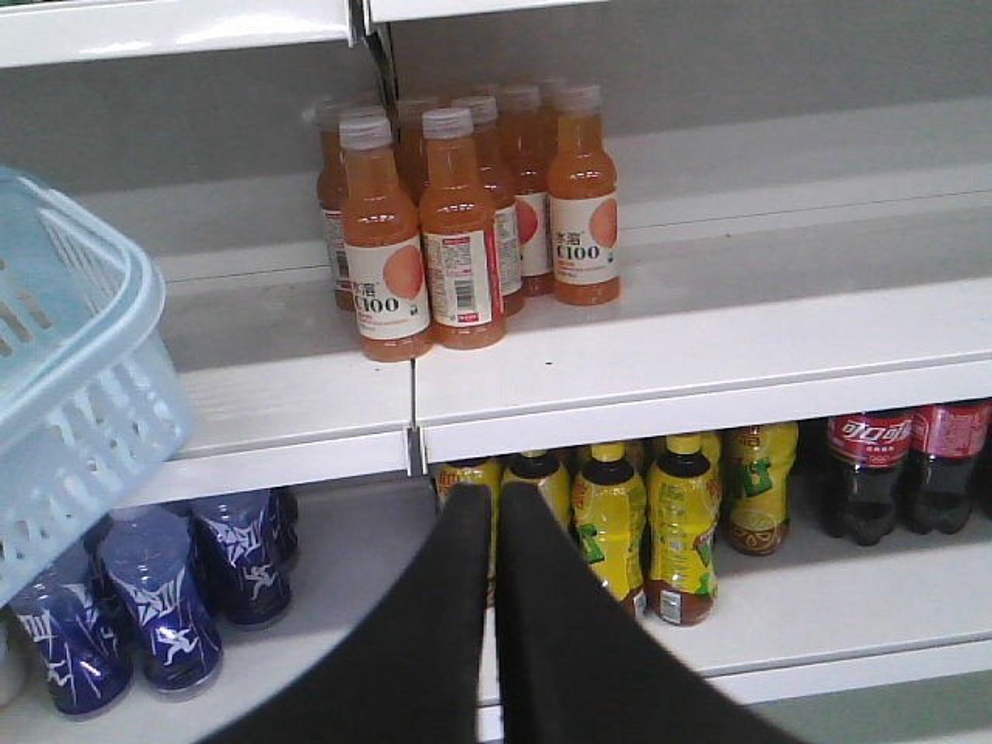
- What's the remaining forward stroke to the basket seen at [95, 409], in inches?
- 10.6 inches.
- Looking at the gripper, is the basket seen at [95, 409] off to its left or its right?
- Left.
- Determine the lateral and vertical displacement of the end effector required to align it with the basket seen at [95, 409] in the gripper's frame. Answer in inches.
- 8.1 inches to the left, 4.1 inches down.
